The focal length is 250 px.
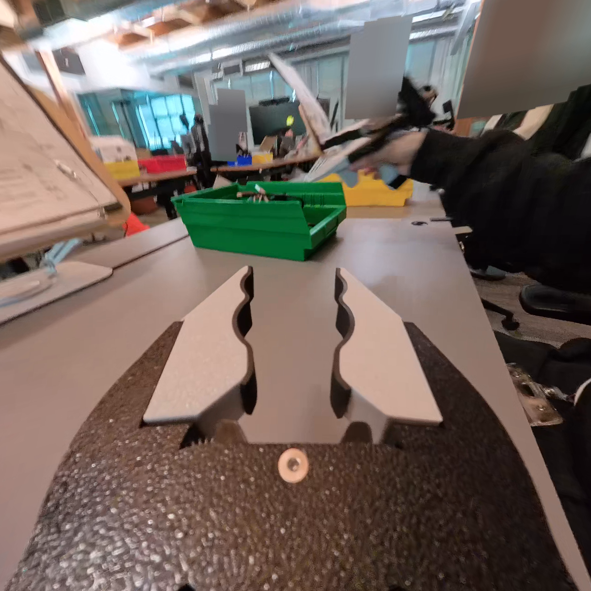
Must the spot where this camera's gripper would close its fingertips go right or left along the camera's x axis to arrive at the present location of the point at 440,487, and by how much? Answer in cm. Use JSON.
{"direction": "right", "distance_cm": 2.8}

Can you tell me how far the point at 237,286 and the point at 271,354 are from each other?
14.7 cm

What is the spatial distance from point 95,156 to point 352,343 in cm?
55.0

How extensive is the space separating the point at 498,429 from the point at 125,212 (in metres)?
0.537

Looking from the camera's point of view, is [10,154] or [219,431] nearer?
[219,431]

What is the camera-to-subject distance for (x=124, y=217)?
428 mm

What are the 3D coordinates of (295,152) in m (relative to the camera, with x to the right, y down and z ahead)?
(-0.003, -2.642, 4.592)

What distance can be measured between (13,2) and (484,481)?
7.773 meters

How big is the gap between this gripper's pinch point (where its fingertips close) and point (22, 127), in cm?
48.2

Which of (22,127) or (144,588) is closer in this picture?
(144,588)

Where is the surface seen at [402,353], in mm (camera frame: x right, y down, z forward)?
(35, 19, 80)

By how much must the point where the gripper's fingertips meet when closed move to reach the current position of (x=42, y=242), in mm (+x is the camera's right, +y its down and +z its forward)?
(-331, -55, 172)

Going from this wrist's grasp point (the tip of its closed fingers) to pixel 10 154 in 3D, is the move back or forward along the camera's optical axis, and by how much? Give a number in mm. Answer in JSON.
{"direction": "forward", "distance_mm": 173}

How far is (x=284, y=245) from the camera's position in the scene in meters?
0.430

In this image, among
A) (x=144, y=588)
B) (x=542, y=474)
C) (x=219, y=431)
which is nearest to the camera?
(x=144, y=588)

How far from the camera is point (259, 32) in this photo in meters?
4.820

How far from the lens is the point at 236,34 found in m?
4.845

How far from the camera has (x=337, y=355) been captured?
80 mm

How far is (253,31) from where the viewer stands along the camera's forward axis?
15.612 ft

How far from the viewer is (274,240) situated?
434 mm

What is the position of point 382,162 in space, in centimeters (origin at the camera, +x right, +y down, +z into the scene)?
(14.3, -21.8, 40.7)

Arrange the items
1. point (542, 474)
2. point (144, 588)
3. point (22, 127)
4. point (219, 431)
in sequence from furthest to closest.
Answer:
point (22, 127) → point (542, 474) → point (219, 431) → point (144, 588)

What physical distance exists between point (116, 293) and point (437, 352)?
438 mm

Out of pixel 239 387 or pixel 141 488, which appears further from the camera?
pixel 239 387

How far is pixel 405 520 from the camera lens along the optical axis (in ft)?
0.141

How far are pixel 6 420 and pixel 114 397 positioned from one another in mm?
243

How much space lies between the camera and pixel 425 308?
0.294 metres
